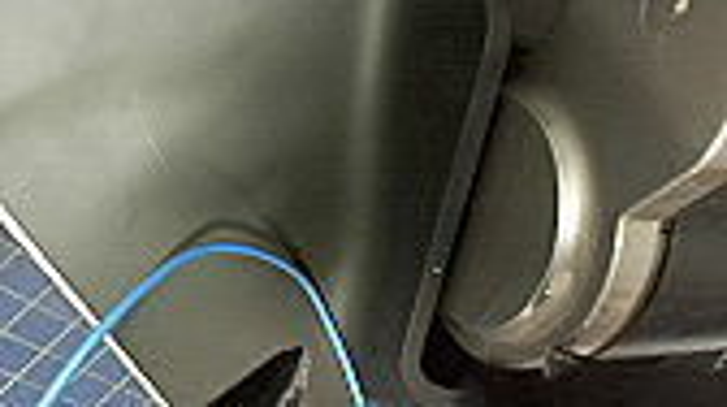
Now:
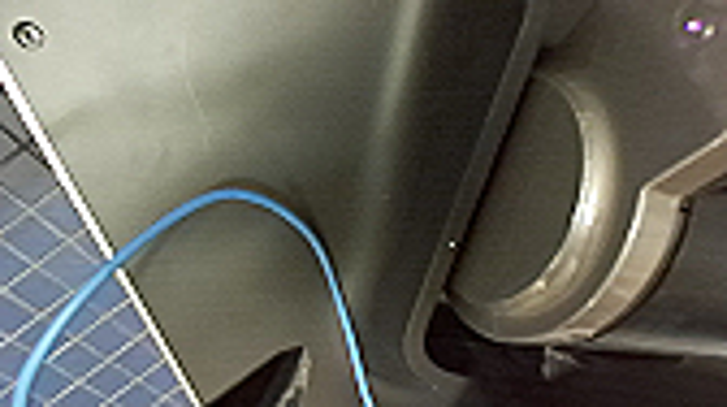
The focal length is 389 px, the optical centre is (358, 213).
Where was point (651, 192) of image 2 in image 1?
[629, 221]
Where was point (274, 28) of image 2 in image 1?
[230, 67]
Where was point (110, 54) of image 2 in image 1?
[60, 117]
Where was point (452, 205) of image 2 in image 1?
[433, 230]
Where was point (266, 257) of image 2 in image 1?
[252, 297]
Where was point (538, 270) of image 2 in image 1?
[527, 297]
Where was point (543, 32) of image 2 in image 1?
[508, 47]
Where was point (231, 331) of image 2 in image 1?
[227, 373]
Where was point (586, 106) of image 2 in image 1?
[555, 123]
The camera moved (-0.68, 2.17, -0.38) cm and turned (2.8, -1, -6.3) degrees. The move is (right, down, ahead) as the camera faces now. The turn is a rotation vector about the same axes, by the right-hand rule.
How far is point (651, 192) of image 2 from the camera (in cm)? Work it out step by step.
In image 1: (629, 221)
Lens distortion: small
Without the rotation = (629, 221) rotated by (-2.8, 1, 6.3) degrees = (637, 271)
Parallax in y = 271 - 192 = 79 px
Pixels from centre = 271 - 213 = 58 px
Depth = (focal length · move down - pixels from centre · move ahead) / parallax = (389 · 2.17 - 58 · (-0.38)) / 79 = (844.13 - (-22.04)) / 79 = 866.17 / 79 = 11.0 cm
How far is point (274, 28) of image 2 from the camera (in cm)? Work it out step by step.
In image 1: (230, 67)
Lens distortion: small
Without the rotation = (230, 67) rotated by (-2.8, 1, 6.3) degrees = (255, 77)
Parallax in y = 77 - 28 = 49 px
Pixels from centre = 77 - 213 = -136 px
Depth = (focal length · move down - pixels from centre · move ahead) / parallax = (389 · 2.17 - (-136) · (-0.38)) / 49 = (844.13 - 51.68) / 49 = 792.45 / 49 = 16.2 cm
